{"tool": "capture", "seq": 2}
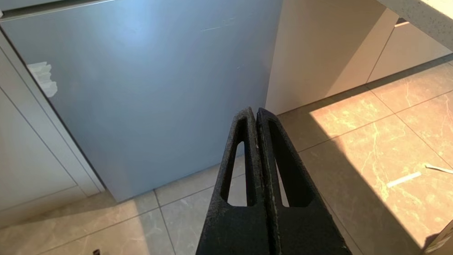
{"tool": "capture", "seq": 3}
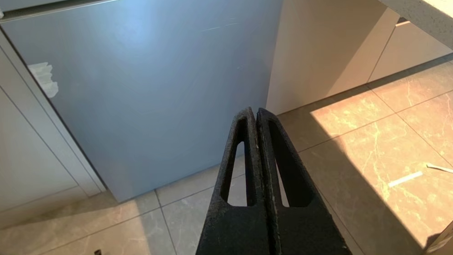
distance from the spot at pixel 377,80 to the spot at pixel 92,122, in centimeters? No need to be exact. 144 centimetres
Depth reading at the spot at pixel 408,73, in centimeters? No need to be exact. 161 centimetres
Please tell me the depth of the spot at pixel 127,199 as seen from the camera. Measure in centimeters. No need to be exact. 114 centimetres
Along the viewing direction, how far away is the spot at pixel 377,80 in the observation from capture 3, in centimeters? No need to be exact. 157 centimetres
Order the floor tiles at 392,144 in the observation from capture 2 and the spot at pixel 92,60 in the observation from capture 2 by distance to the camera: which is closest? the spot at pixel 92,60 in the observation from capture 2
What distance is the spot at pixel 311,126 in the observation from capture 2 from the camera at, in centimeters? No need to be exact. 139 centimetres
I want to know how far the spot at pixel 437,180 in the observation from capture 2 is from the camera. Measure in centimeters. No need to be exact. 123 centimetres
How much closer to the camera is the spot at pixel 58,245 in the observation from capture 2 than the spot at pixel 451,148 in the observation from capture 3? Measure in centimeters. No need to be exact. 26 centimetres
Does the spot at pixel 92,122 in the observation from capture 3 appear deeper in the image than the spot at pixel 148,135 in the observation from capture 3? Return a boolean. false
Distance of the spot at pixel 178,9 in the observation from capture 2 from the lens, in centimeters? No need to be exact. 66 centimetres
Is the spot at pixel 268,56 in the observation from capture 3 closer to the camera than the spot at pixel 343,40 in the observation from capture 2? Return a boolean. true
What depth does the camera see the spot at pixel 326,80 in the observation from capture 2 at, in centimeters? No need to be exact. 128 centimetres
